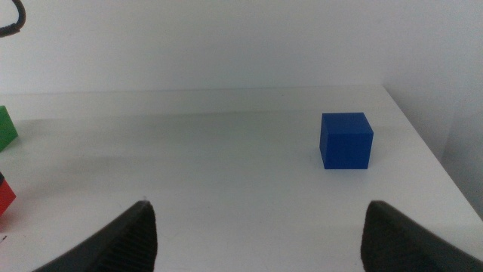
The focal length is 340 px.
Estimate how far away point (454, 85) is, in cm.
61.6
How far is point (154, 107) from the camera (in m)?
0.59
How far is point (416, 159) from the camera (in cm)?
43.0
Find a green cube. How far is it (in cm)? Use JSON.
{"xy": [6, 126], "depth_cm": 50.0}
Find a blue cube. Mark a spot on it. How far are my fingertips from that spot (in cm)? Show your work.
Where the fingertips would meet: at (260, 226), depth ≈ 11.9 cm
Blue cube: at (346, 141), depth ≈ 39.2 cm
Forward = object depth - fingertip depth = 39.2 - 11.9 = 27.3 cm
Right of the fingertips ≈ 11.4 cm
Down from the fingertips ≈ -2.4 cm
Distance = √(forward² + right² + down²) = √(27.3² + 11.4² + (-2.4)²) = 29.7 cm
